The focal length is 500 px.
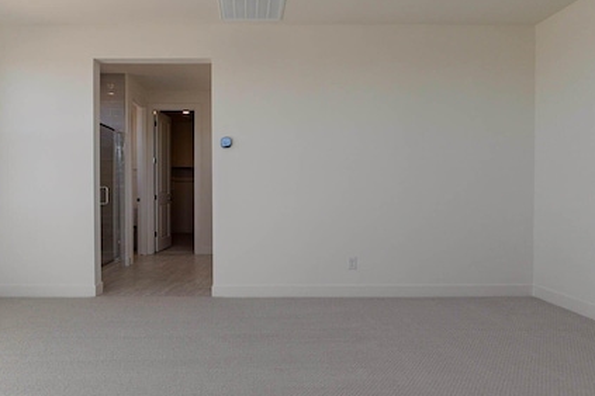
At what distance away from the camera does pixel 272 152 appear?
15.8ft

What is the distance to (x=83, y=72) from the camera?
462 centimetres

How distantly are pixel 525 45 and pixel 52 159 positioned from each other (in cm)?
467

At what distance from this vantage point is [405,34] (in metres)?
4.89

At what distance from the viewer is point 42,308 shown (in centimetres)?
423

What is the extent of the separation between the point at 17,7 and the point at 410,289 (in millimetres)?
4381

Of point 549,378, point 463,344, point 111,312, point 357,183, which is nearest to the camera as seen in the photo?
point 549,378

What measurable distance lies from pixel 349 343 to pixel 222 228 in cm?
184

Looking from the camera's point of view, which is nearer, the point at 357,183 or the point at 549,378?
the point at 549,378

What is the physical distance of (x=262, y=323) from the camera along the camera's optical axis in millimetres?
3920

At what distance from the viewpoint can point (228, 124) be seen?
188 inches

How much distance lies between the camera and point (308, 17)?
4.55 m

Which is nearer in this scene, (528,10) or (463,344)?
(463,344)

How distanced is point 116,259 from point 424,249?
13.4ft

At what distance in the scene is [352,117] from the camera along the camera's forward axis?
16.0ft

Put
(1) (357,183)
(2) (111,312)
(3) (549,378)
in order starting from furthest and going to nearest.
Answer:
(1) (357,183) > (2) (111,312) > (3) (549,378)

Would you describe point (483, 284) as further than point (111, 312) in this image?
Yes

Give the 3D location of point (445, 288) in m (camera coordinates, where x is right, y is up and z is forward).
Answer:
(1.40, -0.87, 5.00)

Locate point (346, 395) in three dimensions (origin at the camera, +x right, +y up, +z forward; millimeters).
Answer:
(243, -1002, 2622)

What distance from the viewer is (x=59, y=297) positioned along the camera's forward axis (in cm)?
464

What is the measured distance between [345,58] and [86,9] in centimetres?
241

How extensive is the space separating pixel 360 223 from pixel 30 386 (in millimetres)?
3181

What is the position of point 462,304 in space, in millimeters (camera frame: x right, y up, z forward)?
(1464, -949, 4698)
